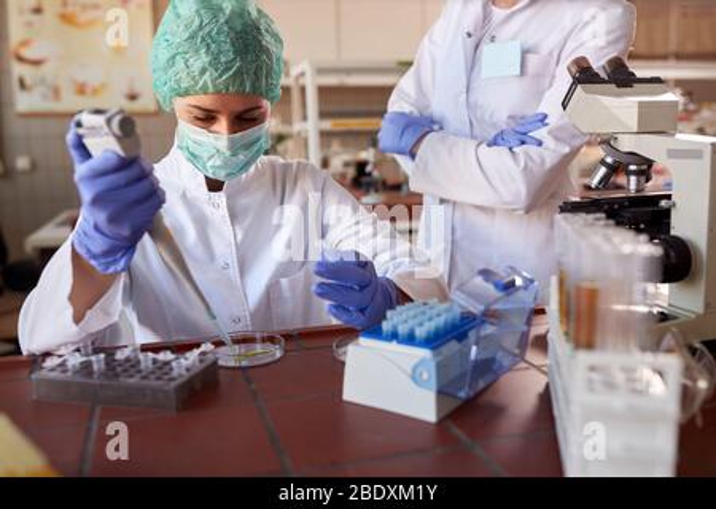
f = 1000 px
The blue latex glove @ (112, 205) measures 0.1 m across.
End to end, the petri dish @ (252, 350) spans about 0.1 m.
Looking through the camera, the blue latex glove @ (112, 205) is about 1.2 m away.
